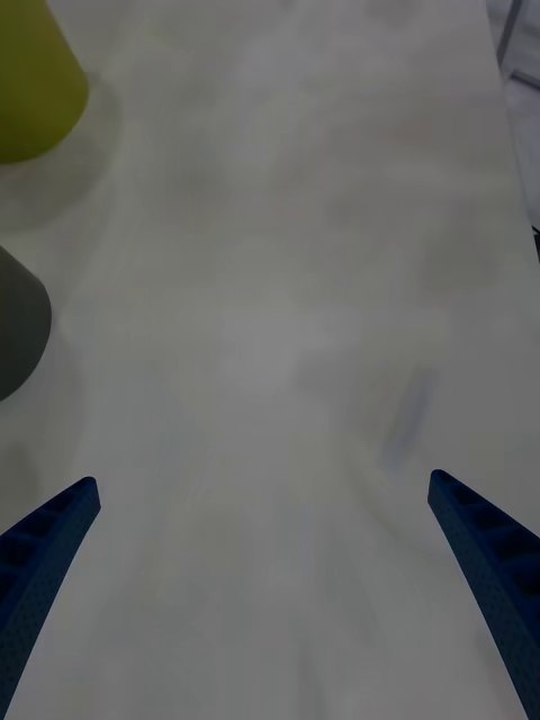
- 3D dist the green bin at <33, 84> to the spot at pixel <448, 695>: 62.3 cm.
- camera depth of the green bin at <33, 84>: 44.0 cm.
- farther object (the spot at pixel <231, 334> | the spot at pixel <66, 62>): The spot at pixel <66, 62>.
- the spot at pixel <271, 71> camera distance: 46.8 cm.
- estimated 3D distance, the spot at pixel <66, 62> to the spot at pixel <222, 20>: 18.2 cm.
